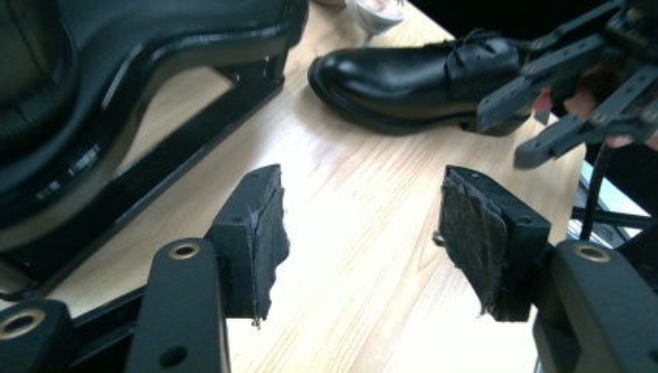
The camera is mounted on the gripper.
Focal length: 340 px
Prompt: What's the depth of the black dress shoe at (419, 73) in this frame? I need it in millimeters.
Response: 322 mm

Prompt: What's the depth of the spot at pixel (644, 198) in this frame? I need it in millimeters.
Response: 1233 mm

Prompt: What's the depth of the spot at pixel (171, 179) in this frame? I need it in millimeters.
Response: 253 mm

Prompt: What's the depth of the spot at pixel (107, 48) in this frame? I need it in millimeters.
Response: 166 mm

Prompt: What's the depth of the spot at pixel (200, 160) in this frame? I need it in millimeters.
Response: 276 mm

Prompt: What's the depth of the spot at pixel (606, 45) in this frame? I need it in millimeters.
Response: 214 mm

